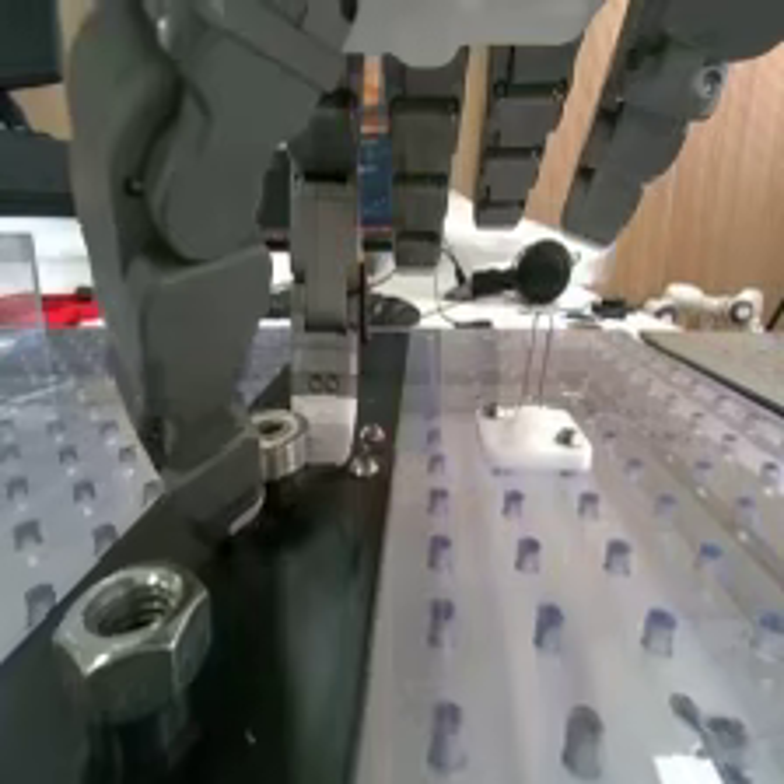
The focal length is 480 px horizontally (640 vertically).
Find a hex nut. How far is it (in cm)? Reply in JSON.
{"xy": [134, 642], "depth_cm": 6.7}
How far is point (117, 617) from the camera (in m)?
0.076
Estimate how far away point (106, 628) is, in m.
0.074
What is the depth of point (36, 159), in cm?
110.7
